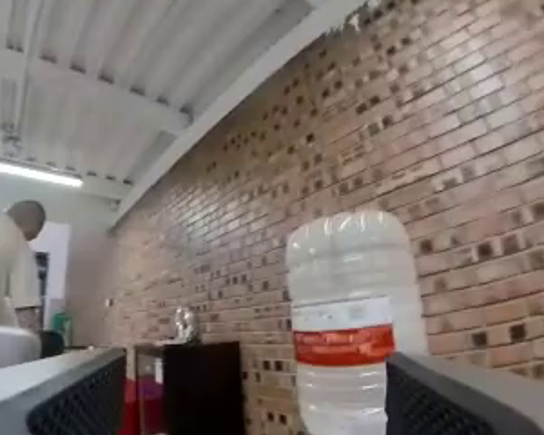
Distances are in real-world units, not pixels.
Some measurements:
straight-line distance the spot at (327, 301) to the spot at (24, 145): 11 feet
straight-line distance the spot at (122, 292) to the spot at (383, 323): 9 feet
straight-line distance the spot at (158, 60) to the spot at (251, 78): 2 feet
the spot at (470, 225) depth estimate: 2 feet
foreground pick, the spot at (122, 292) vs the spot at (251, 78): the spot at (251, 78)
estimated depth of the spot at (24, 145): 7 feet
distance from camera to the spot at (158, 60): 6 feet
